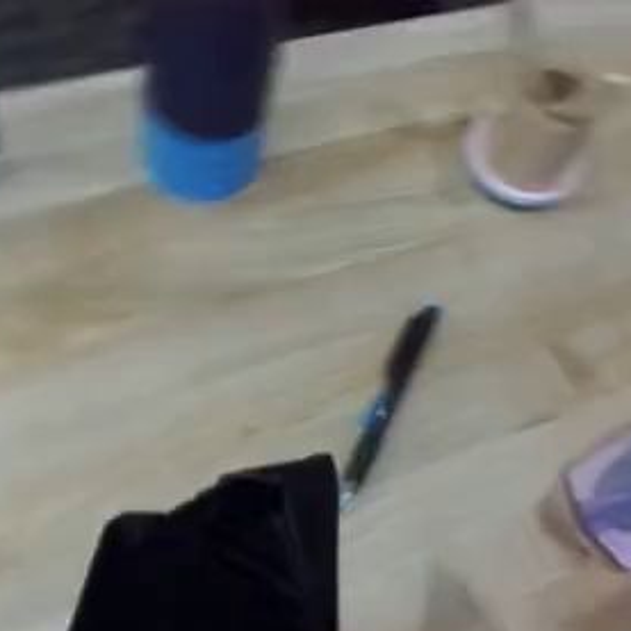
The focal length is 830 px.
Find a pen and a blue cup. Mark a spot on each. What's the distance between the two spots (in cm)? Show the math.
Pen: at (386, 404), depth ≈ 49.1 cm
Blue cup: at (208, 103), depth ≈ 44.7 cm
Difference in the image plane ≈ 18.9 cm
Depth difference = 49.1 - 44.7 = 4.4 cm
Distance = sqrt(difference in the image plane^2 + depth difference^2) = sqrt(18.9^2 + 4.4^2) = 19.4 cm
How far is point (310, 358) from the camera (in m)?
0.50
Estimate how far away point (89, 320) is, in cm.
48.3
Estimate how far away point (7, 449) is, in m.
0.45
